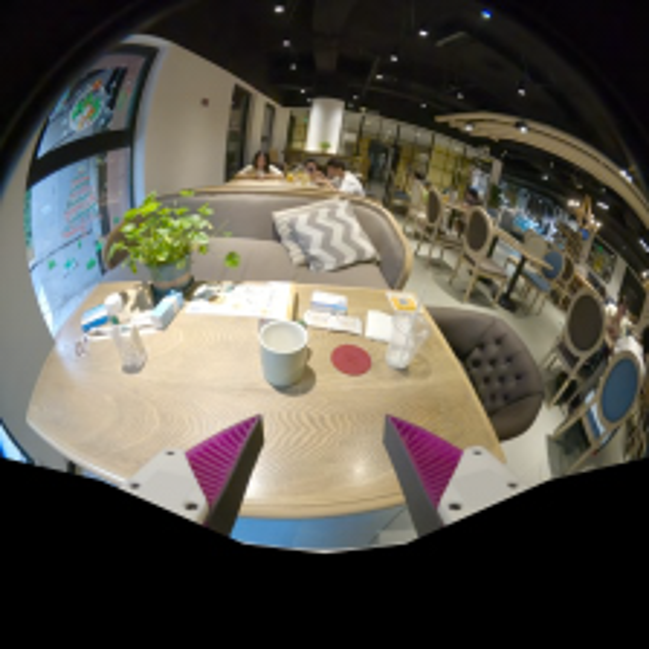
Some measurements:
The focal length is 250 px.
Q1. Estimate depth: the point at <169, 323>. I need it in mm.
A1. About 549 millimeters from the camera.

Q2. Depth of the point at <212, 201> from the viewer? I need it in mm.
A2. About 1368 millimeters.

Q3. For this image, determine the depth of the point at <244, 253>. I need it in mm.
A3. 1347 millimeters or so.

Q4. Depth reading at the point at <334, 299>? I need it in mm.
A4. It's 674 millimeters away.

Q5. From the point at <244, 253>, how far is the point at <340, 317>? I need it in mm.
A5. Roughly 933 millimeters in a straight line.

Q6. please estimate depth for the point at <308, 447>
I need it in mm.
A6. It's 375 millimeters away.

